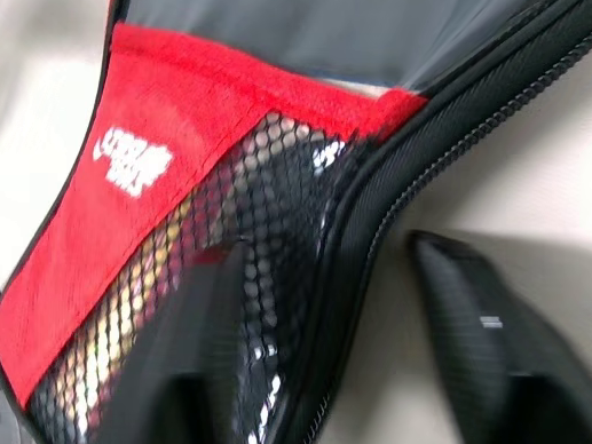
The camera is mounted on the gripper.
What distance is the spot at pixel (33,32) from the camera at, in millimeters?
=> 243 mm
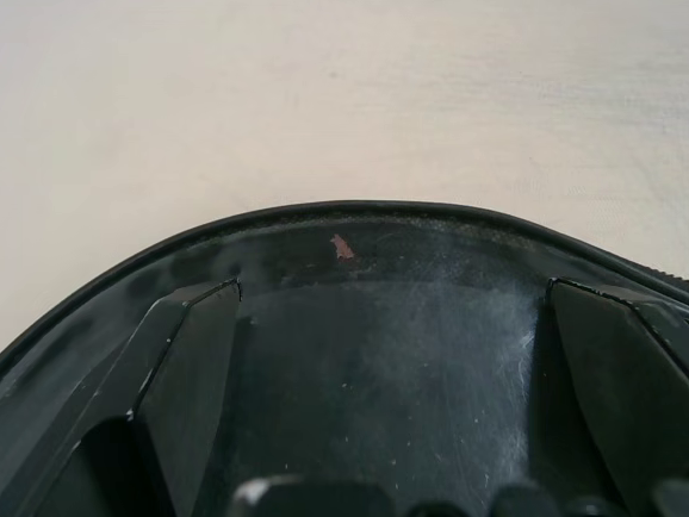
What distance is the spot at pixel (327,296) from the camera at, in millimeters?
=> 109 mm
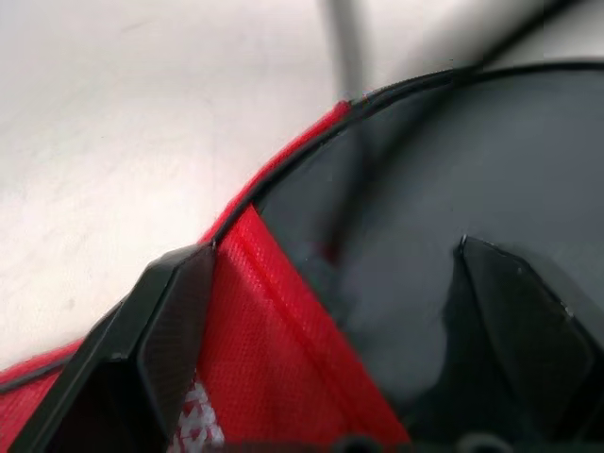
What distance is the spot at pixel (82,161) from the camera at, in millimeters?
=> 133 mm
